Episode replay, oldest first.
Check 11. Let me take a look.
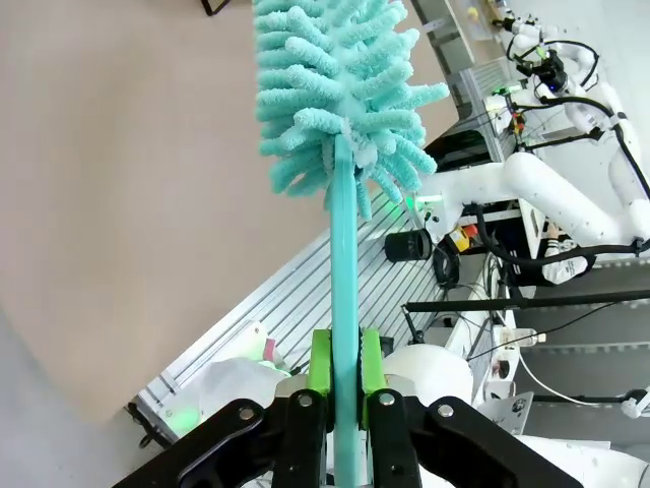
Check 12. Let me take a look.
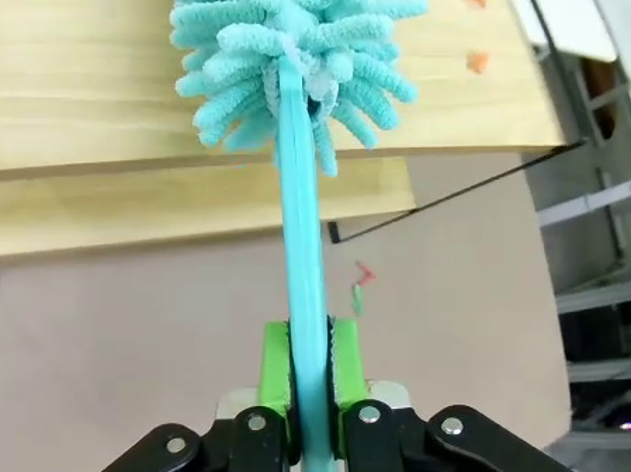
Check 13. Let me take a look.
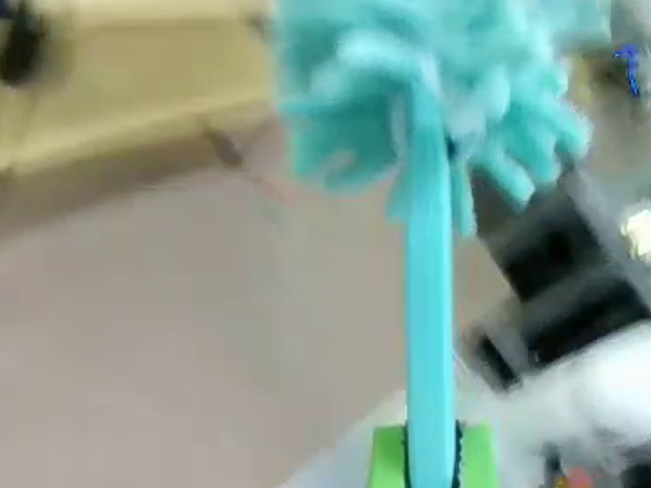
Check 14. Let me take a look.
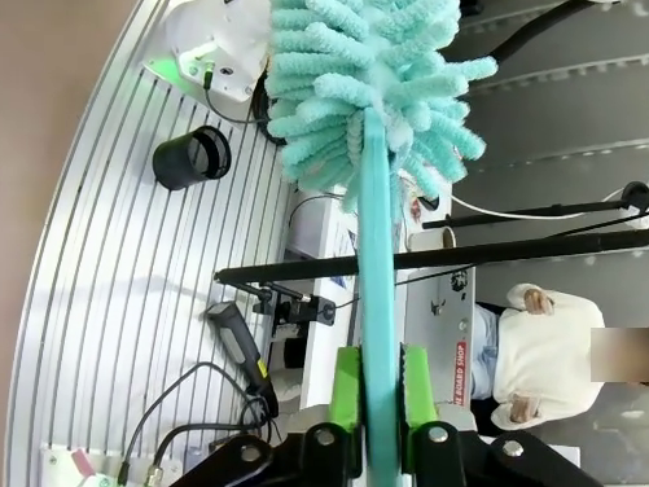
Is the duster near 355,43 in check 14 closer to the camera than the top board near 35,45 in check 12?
yes
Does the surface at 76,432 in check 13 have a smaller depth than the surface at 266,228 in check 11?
no
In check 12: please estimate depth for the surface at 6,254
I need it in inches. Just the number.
12.3
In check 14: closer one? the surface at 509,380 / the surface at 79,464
surface at 79,464
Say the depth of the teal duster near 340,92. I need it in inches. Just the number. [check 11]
4.9
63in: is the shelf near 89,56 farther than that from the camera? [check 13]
no
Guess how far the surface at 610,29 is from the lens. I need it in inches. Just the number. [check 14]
90.3
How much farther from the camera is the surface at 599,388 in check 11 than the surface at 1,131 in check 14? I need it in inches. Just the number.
66.6
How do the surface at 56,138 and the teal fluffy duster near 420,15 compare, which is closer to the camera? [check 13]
teal fluffy duster near 420,15
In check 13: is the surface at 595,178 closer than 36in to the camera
no
